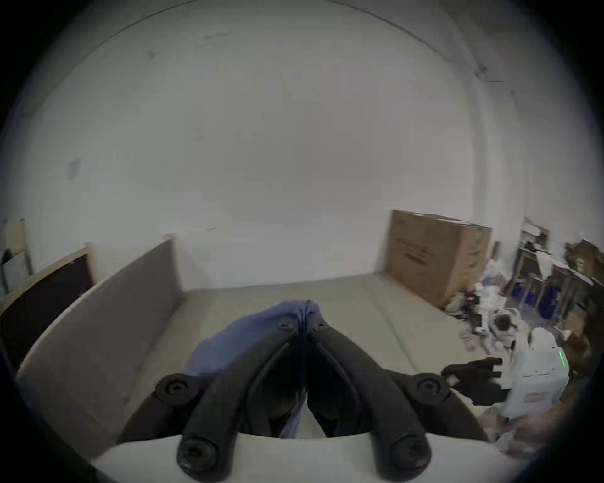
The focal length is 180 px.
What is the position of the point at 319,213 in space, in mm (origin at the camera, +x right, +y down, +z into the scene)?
(110, -180, 1107)

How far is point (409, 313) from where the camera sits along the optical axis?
2.688 feet

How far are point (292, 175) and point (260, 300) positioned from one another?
2.469 feet

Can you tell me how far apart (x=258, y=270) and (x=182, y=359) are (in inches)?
27.63

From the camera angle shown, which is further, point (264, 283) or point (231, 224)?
point (264, 283)

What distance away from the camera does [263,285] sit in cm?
113.8

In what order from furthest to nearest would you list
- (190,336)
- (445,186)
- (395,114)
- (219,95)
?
(445,186), (395,114), (219,95), (190,336)

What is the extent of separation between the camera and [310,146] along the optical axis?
3.217 feet

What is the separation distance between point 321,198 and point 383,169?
52.0 cm

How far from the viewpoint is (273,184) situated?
3.267 feet

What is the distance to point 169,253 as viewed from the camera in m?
0.849

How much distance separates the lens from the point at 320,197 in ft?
3.546

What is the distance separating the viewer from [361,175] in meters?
1.102

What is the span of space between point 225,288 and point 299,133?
1077 mm

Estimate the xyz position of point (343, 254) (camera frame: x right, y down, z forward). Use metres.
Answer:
(0.289, 0.085, 1.226)

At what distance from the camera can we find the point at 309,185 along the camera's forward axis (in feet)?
3.427

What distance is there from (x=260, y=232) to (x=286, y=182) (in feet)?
1.106

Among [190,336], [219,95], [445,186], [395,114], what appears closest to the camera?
[190,336]

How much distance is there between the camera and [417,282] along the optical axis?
39.46 inches

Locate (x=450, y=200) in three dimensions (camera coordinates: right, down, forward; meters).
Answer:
(1.504, -0.422, 1.375)

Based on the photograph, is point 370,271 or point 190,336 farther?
point 370,271

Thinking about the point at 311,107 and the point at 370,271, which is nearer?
the point at 311,107

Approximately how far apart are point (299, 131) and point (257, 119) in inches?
10.40
